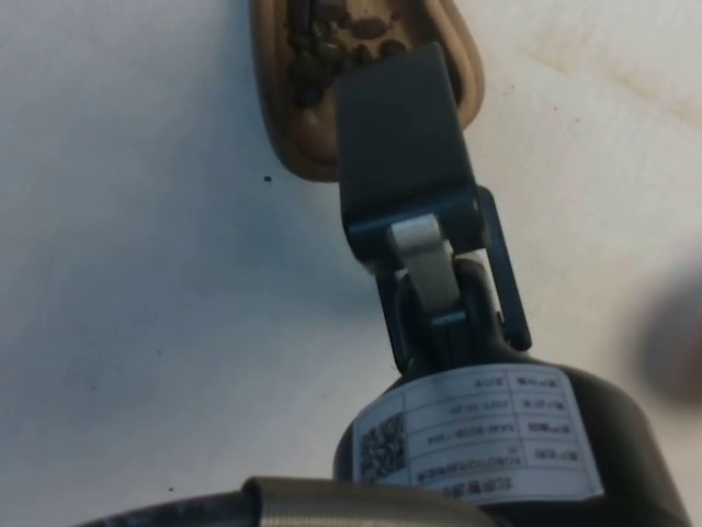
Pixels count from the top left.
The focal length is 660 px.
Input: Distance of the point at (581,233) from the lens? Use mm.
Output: Roughly 298 millimetres.
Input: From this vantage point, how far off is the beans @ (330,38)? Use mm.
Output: It's roughly 230 millimetres from the lens.
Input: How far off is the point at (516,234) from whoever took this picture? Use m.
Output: It's 0.295 metres away.
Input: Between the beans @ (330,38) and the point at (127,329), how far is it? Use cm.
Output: Around 15.8 centimetres.
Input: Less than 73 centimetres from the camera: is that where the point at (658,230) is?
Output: yes
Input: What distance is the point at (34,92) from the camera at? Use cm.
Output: The depth is 24.4 centimetres.
